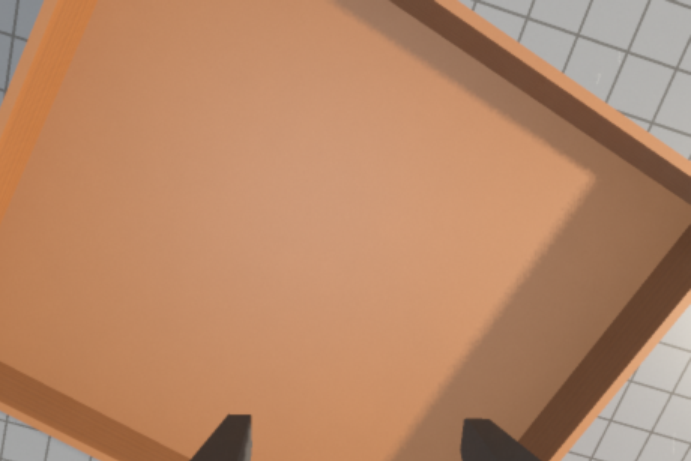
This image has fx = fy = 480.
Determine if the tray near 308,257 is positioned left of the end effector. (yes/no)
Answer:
Yes.
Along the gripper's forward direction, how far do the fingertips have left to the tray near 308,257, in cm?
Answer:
Something like 14.7 cm.
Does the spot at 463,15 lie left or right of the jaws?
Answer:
It's right for the spot at 463,15.
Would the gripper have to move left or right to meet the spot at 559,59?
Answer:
Pretty sure it's right.
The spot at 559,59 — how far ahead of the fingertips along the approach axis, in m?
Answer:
Approximately 0.155 m.
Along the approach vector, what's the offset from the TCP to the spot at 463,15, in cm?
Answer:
About 12.6 cm, forward only.
